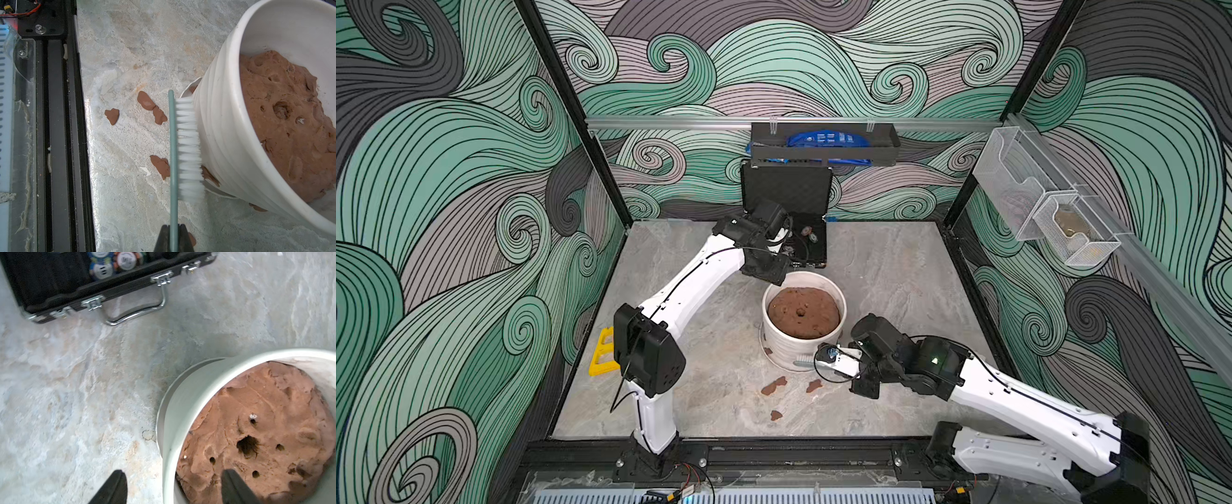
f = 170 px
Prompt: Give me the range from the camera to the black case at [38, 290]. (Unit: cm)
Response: 26.1

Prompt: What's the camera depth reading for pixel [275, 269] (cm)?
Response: 28.9

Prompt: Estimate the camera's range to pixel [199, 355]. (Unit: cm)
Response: 29.0

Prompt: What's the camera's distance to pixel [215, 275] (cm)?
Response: 28.6

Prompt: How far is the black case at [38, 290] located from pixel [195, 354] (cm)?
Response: 25.2

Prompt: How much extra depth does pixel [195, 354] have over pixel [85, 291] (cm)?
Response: 4.6

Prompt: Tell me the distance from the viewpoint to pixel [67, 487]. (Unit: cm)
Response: 29.2

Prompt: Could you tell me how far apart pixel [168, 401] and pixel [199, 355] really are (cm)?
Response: 8.9

